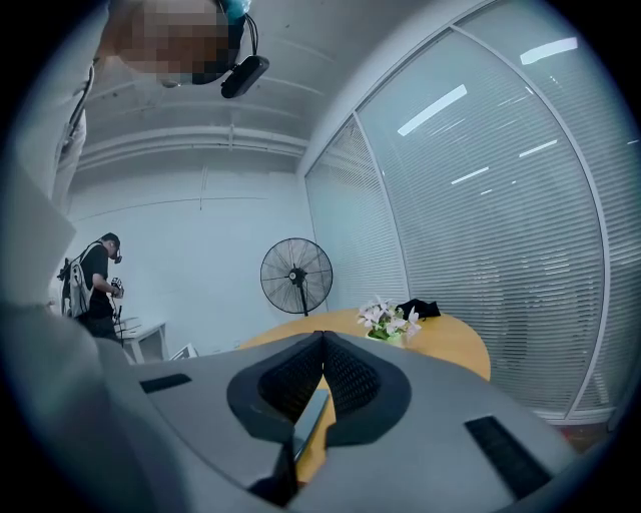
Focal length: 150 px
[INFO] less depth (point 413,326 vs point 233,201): point 413,326
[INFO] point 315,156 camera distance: 1.7 metres
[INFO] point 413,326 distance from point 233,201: 2.2 metres
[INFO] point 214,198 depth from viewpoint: 1.6 metres
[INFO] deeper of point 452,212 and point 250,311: point 250,311
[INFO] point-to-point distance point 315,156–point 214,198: 1.4 metres
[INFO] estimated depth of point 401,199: 0.9 metres
